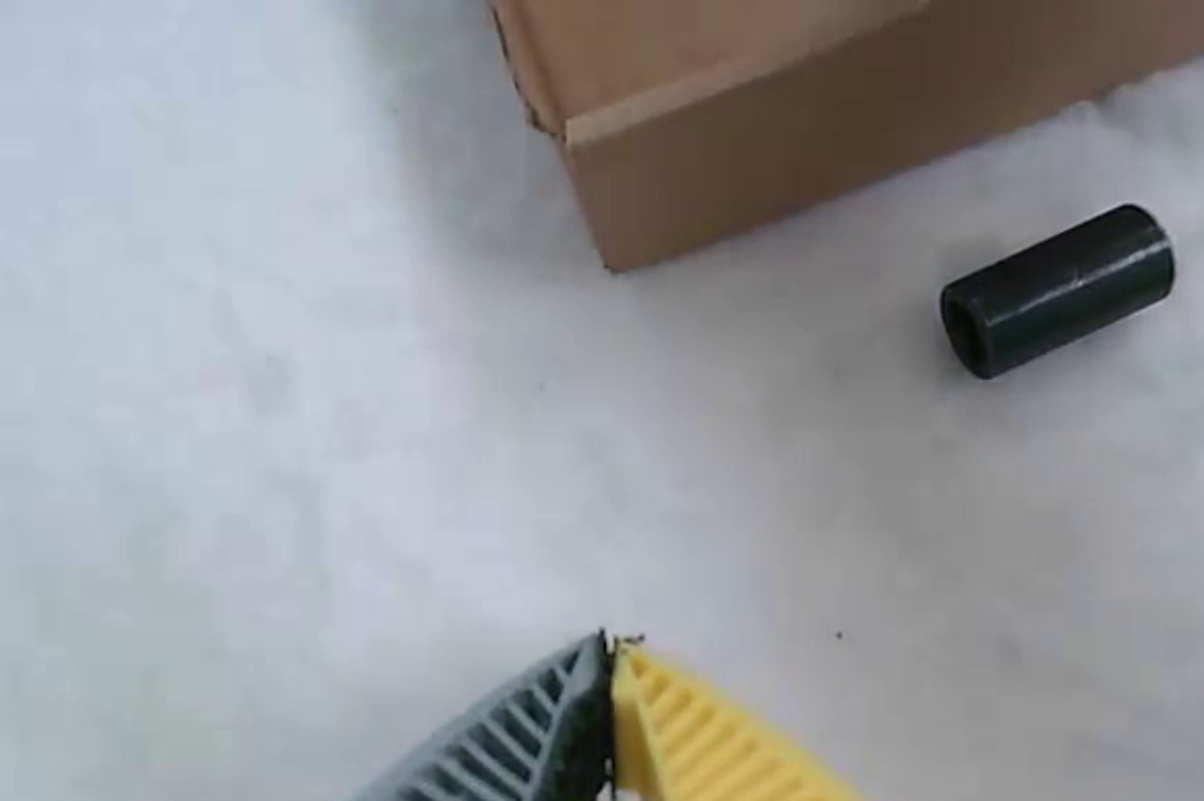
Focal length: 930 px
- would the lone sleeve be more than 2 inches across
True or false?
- False
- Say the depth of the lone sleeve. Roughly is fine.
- 6 inches
